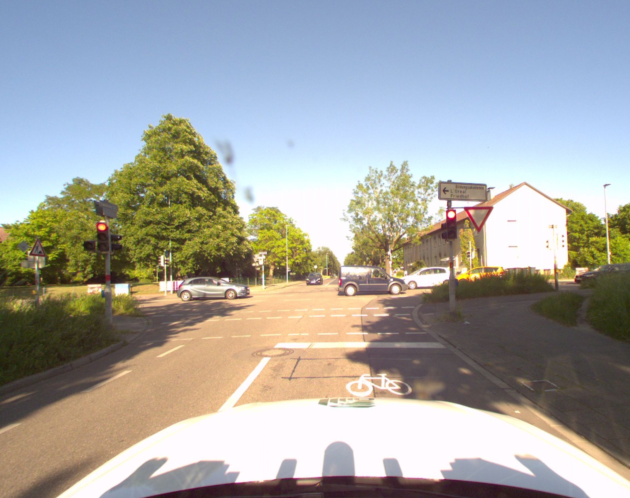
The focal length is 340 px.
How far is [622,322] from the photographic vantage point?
5.87 metres

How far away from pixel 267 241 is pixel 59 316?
50.8 m

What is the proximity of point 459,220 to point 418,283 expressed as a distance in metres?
20.5

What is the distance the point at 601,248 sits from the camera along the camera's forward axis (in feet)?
104

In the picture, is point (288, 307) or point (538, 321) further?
point (288, 307)

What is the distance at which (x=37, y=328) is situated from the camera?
6323 millimetres

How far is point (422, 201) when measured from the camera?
36.5 m

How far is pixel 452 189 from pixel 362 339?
16.9 ft

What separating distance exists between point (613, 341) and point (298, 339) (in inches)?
239

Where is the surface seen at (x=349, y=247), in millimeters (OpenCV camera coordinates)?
(7626, -265, 73522)

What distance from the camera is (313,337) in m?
7.55

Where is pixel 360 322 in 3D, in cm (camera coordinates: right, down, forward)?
(134, 209, 967)

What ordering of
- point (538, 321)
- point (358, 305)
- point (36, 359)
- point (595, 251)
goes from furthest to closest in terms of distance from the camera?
point (595, 251), point (358, 305), point (538, 321), point (36, 359)

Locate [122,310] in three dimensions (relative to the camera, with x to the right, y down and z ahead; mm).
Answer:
(-7683, 2461, 14318)

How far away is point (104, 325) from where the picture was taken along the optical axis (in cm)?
818

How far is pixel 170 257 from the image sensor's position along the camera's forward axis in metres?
31.2

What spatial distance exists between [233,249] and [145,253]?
7174 mm

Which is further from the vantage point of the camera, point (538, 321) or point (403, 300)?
point (403, 300)

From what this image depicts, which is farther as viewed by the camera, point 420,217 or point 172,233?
point 420,217

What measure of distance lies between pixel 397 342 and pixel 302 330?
2.72 meters

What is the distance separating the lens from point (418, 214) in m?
34.5

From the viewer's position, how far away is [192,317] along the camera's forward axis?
41.6 feet

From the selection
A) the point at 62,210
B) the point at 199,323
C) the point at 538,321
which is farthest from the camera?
the point at 62,210
